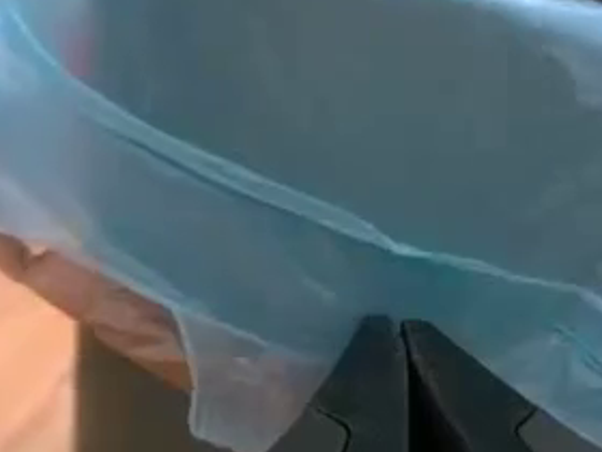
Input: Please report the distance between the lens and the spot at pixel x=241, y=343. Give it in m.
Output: That's 0.114 meters.
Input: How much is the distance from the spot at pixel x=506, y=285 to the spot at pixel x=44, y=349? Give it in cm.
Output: Looks like 30.7 centimeters.
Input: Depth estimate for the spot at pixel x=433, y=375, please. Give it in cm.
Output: Approximately 8.1 centimeters.
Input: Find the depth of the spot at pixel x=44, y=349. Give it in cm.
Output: About 36.2 centimeters.
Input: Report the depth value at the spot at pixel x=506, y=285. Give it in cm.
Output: Around 10.8 centimeters.
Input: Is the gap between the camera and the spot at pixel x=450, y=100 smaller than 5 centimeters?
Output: no
